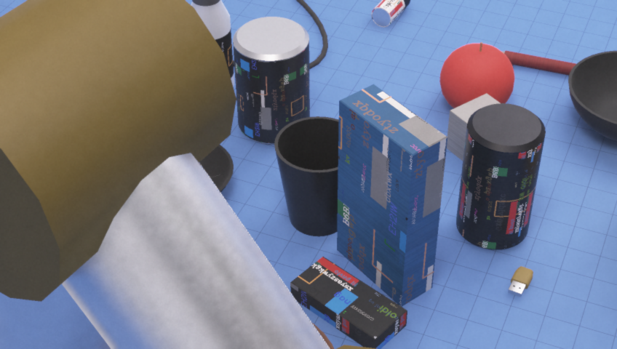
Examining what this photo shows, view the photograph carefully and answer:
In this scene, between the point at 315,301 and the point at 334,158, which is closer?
the point at 315,301

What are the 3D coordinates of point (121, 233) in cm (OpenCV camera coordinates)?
(-8.0, 2.5, 45.6)

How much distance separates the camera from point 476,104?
3.428 ft

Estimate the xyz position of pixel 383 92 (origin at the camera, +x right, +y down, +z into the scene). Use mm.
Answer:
(60, -66, 857)

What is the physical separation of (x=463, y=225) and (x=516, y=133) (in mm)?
111

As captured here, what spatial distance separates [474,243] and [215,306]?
52.6cm

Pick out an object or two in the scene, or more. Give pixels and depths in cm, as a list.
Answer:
- box (348, 304): 88.6 cm
- can (499, 175): 89.8 cm

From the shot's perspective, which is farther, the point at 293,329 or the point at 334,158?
the point at 334,158

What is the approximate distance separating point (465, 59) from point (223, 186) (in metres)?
0.28

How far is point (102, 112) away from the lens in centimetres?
43.9

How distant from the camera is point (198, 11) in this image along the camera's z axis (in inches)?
42.43

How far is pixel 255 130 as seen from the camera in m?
1.06

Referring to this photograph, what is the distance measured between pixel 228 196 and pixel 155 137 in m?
0.56

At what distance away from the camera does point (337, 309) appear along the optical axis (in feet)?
2.89

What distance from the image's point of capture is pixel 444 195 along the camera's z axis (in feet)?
3.34

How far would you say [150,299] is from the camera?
0.46 meters

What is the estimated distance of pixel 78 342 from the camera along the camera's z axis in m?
0.56
